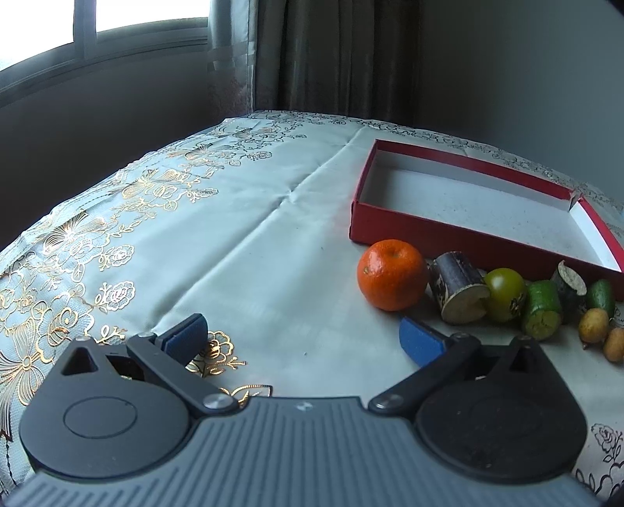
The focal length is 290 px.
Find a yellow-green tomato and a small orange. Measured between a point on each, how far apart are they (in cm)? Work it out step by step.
Yellow-green tomato: at (507, 289), depth ≈ 14.7 cm
Small orange: at (393, 277), depth ≈ 15.9 cm
Difference across the image ≈ 7.7 cm
Depth difference = 15.9 - 14.7 = 1.2 cm
Total distance = √(difference across the image² + depth difference²) = √(7.7² + 1.2²) = 7.8 cm
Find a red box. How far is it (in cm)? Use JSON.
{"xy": [438, 201], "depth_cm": 28.9}
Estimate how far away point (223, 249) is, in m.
0.219
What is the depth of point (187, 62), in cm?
67.0
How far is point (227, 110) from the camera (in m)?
0.725
